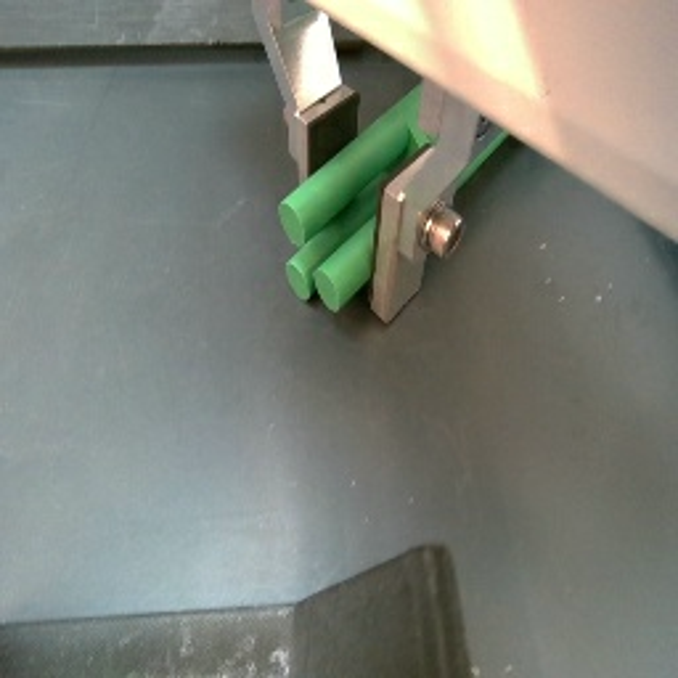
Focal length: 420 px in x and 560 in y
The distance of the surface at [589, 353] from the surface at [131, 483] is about 15cm.
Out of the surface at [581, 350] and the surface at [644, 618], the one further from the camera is the surface at [581, 350].
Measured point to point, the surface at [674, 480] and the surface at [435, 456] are 7cm apart.
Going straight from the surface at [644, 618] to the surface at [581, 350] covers 6cm.
